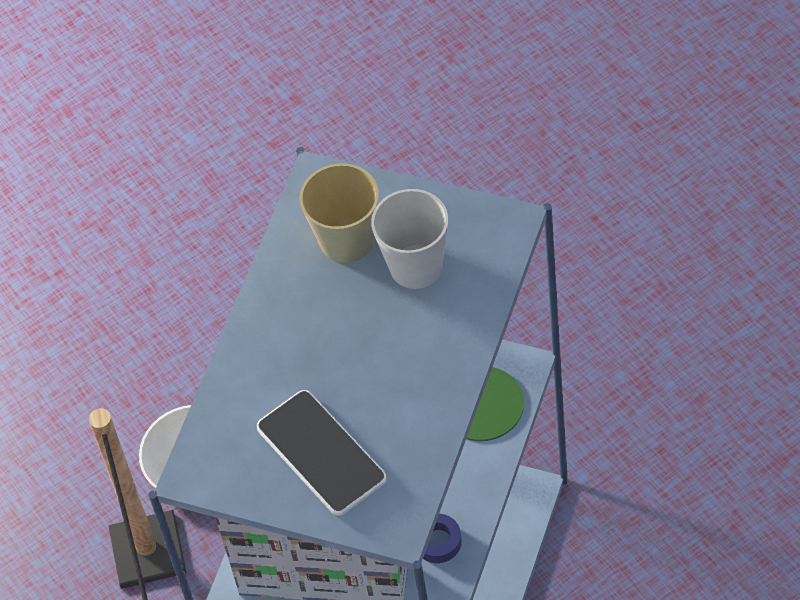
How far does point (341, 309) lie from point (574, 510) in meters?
0.694

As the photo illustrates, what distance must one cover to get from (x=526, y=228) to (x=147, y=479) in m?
0.802

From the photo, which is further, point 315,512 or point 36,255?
point 36,255

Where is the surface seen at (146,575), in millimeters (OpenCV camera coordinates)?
(-333, 362, 3391)

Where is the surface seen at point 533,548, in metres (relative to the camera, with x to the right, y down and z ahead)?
(0.174, 0.324, 3.365)

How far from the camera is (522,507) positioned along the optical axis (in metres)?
3.399

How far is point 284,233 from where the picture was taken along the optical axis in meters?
2.898

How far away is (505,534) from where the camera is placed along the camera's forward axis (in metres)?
3.379

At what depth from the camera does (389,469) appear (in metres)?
2.725

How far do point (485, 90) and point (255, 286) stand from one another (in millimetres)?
1013

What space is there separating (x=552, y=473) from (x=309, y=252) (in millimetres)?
681

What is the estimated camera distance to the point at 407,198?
281.3 cm

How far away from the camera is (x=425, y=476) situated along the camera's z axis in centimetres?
271.7

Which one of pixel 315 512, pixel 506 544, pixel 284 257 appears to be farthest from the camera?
pixel 506 544

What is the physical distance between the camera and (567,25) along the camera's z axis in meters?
3.842

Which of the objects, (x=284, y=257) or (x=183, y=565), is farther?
(x=183, y=565)

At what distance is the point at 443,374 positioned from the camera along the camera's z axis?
2.782 meters

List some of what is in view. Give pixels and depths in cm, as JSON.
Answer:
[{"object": "cup", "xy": [411, 236], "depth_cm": 285.9}]
